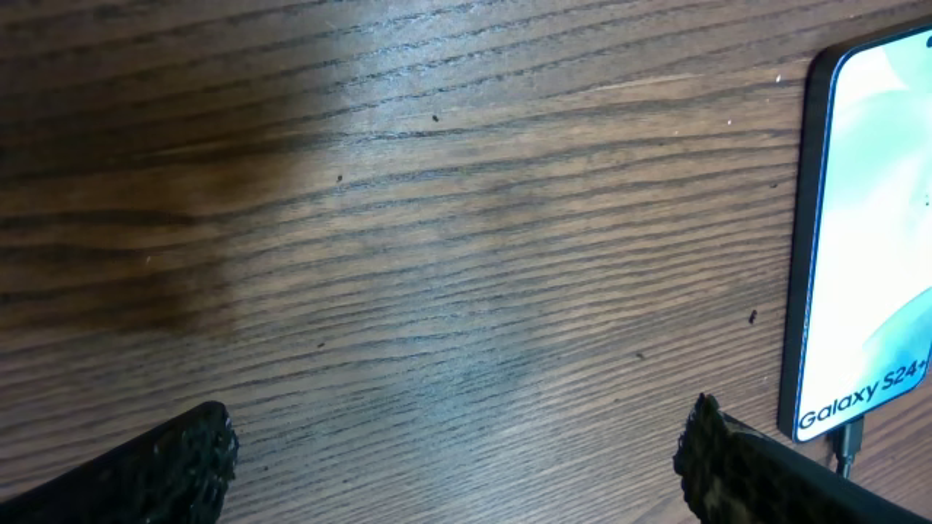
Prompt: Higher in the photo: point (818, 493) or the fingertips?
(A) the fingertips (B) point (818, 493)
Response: (A)

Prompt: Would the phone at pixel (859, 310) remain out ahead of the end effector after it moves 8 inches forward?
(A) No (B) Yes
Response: (A)

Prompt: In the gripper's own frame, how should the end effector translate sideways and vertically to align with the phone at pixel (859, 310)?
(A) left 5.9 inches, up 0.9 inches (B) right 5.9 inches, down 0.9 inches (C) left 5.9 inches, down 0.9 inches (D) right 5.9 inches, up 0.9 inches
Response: (B)

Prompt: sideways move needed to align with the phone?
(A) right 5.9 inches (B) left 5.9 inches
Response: (A)

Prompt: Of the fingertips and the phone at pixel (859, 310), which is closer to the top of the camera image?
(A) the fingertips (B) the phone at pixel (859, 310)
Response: (B)

